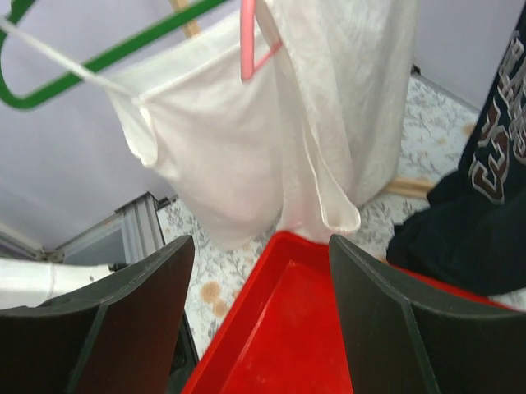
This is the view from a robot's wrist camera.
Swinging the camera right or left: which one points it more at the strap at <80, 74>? left
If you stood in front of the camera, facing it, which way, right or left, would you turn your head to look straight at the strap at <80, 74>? right
